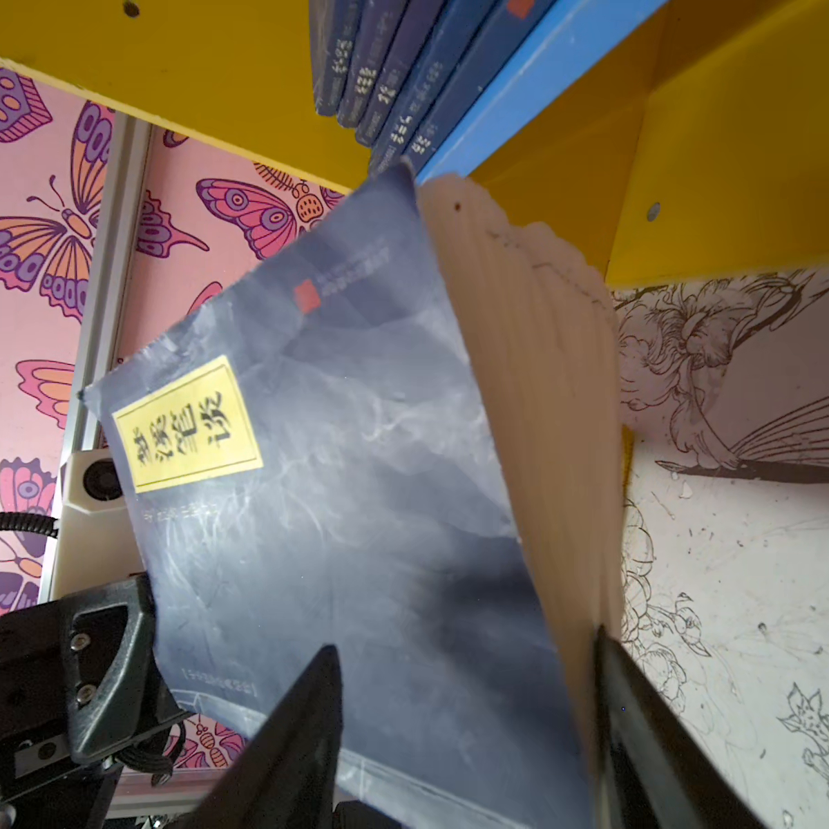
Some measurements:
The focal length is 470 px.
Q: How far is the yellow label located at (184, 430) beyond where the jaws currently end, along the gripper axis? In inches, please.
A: about 2.5 in
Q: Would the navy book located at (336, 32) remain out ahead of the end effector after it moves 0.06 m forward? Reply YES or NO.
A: YES
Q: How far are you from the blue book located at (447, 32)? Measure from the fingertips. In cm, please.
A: about 14.1 cm
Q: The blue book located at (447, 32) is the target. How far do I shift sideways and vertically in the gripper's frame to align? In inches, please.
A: left by 0.1 in; up by 4.5 in
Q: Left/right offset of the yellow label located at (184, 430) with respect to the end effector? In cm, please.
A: left by 8.5 cm
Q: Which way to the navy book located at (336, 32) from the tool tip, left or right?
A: left
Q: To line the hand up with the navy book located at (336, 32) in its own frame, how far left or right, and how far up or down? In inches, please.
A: left by 1.5 in; up by 4.7 in
